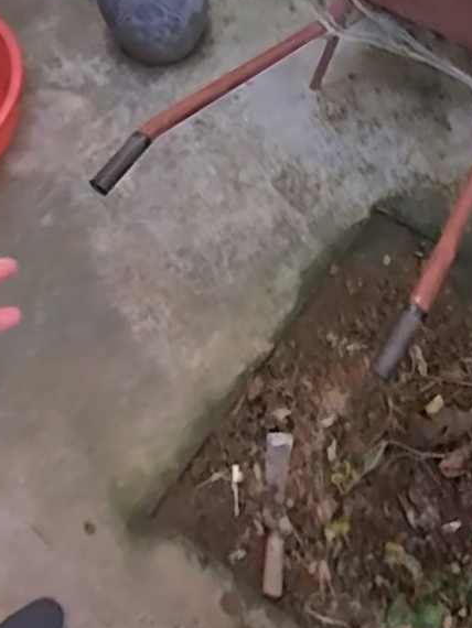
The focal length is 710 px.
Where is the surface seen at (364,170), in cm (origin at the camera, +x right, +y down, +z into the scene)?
(30.2, -33.9, 162.8)

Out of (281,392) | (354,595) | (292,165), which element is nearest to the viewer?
(354,595)

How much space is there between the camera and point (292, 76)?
169.6 cm

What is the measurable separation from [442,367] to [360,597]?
0.452 meters

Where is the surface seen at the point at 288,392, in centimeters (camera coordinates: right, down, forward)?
(10.4, 14.4, 143.6)

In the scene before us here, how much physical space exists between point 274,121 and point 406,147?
0.331 metres

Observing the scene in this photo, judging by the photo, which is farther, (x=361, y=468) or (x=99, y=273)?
(x=99, y=273)

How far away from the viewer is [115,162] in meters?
1.129

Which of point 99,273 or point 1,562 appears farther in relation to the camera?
point 99,273

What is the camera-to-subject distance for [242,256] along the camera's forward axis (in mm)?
1555

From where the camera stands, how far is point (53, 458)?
1.435m

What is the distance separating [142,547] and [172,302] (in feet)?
1.524

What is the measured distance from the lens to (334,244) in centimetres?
155.3

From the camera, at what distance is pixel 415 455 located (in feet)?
4.513

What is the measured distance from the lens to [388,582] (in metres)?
1.302

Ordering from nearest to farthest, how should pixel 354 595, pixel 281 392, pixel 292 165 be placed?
pixel 354 595, pixel 281 392, pixel 292 165

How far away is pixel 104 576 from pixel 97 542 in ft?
0.188

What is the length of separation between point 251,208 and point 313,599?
78.1 cm

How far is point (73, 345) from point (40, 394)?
11.6cm

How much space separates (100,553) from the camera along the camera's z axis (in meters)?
1.389

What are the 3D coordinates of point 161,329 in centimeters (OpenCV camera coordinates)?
(-15.3, 2.4, 152.6)

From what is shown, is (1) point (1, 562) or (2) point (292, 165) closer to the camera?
(1) point (1, 562)

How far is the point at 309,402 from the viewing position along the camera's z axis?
1423mm
